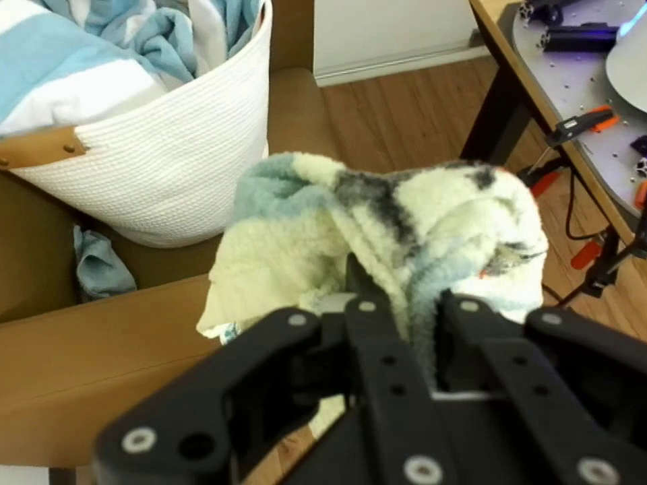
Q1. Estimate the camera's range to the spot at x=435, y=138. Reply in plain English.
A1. Roughly 1564 mm from the viewpoint.

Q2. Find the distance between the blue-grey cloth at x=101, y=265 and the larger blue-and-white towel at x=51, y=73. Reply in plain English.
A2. They're about 323 mm apart.

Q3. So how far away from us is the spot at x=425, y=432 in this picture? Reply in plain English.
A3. 77 mm or so.

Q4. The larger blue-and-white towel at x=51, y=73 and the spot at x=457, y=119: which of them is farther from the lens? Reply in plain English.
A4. The spot at x=457, y=119 is deeper.

